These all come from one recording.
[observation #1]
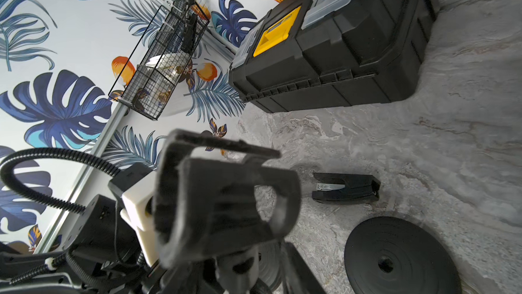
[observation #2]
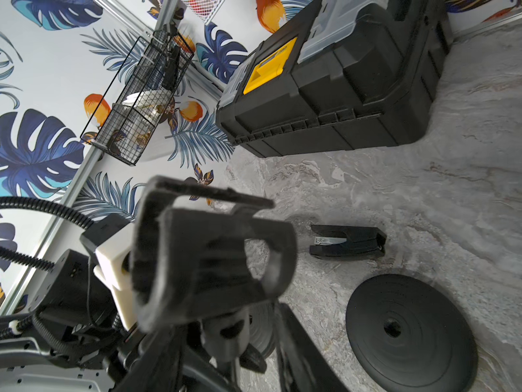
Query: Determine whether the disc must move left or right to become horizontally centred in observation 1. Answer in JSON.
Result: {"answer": "left"}
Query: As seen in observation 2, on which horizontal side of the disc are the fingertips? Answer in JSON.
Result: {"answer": "left"}
